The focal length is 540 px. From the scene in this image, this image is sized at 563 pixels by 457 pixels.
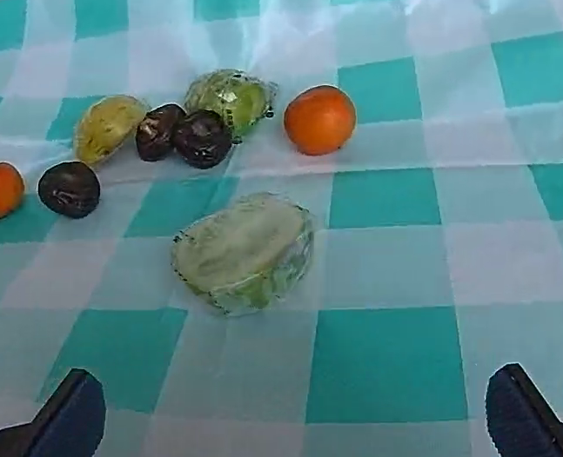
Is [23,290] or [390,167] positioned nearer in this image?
[23,290]

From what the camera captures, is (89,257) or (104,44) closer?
(89,257)

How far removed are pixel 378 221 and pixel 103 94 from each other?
272 millimetres

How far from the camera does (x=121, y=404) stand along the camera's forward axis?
7.81 inches

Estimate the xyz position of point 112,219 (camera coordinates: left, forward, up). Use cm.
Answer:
(10.1, 31.2, 0.6)

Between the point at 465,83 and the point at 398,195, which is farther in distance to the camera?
the point at 465,83

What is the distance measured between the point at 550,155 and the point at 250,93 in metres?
0.203

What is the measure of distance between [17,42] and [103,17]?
0.311 feet

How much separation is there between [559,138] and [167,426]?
0.281m

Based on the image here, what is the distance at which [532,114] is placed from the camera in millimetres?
322

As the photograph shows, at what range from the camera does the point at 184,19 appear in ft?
1.347

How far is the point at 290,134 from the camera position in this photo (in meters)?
0.331

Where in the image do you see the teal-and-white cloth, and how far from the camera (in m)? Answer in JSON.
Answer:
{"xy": [384, 379], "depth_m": 0.191}

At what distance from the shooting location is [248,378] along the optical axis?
20.2 centimetres

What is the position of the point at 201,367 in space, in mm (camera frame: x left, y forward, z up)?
(32, 209, -56)

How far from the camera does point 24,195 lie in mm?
361

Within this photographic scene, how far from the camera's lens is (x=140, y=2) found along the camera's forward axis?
0.413m

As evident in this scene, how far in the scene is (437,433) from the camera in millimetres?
168
